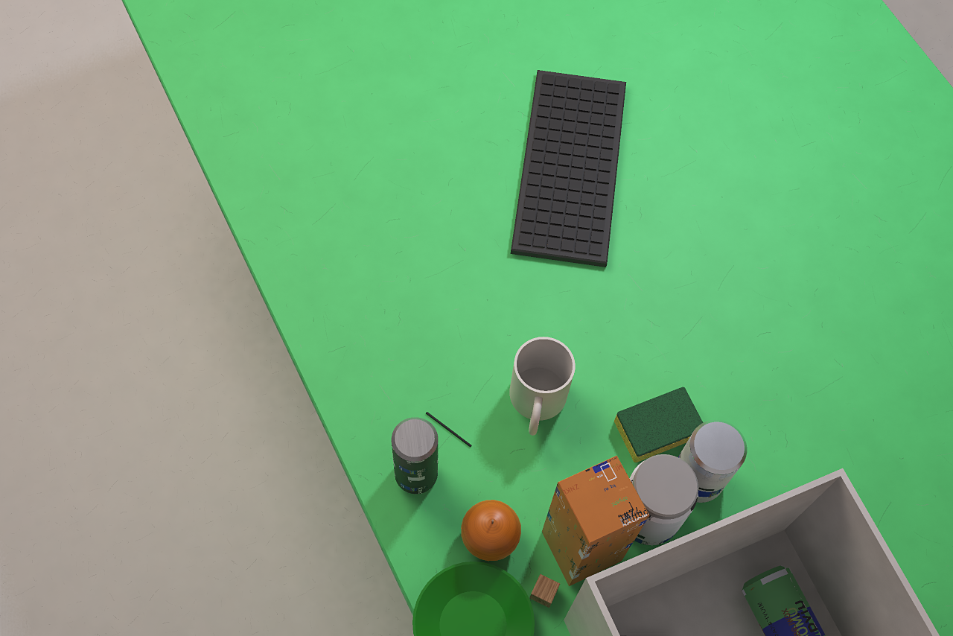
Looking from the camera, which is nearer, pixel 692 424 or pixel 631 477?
pixel 631 477

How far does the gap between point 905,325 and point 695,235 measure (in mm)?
300

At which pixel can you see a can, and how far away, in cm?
(415, 455), 130.7 cm

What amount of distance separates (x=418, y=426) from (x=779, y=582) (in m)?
0.45

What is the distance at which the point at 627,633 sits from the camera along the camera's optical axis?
1.36 metres

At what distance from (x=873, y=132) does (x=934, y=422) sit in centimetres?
44.3

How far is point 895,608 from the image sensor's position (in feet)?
3.97

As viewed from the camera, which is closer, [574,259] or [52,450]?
[574,259]

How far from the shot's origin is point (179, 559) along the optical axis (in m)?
2.03

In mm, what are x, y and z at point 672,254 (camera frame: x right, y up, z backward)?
(266, 86, -1581)

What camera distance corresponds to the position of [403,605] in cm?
200.6

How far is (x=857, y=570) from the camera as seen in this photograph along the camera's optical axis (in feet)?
4.15

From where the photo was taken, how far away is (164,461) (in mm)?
2102

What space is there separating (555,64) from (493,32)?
0.346 feet

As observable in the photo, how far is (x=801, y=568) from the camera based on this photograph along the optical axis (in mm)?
1400

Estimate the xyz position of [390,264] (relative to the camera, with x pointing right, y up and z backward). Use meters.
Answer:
(-0.115, 0.071, -1.559)

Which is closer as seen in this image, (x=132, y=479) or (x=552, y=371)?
(x=552, y=371)

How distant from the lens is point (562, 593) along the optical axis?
54.34 inches
